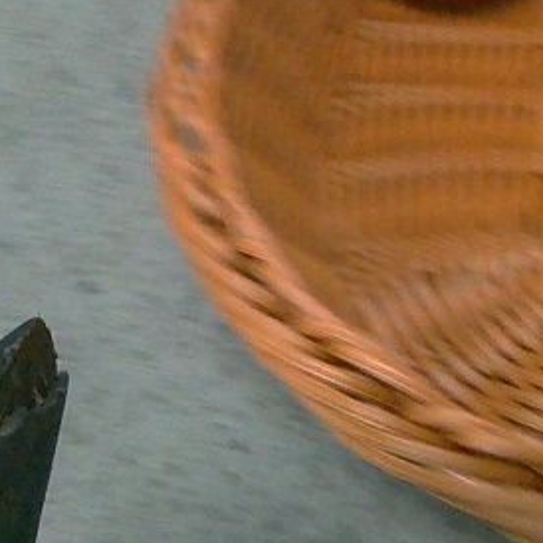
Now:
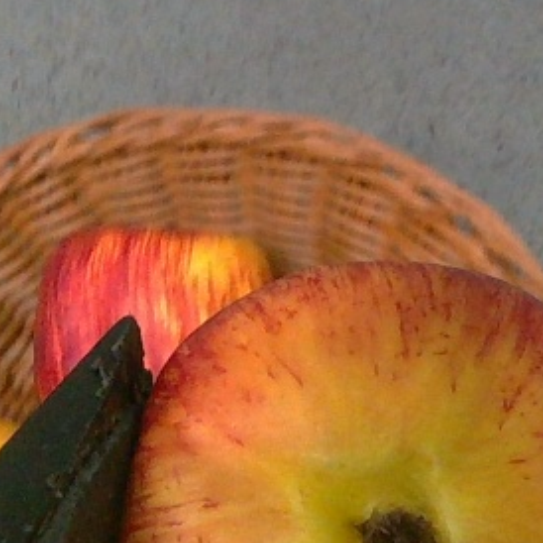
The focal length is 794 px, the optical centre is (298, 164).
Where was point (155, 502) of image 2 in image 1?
moved
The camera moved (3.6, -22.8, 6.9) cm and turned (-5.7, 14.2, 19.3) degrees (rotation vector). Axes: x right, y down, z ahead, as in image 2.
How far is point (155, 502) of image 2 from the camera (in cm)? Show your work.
Same point in image 1: it moved, so can't triangulate
Depth by eye ≈ 7.9 cm
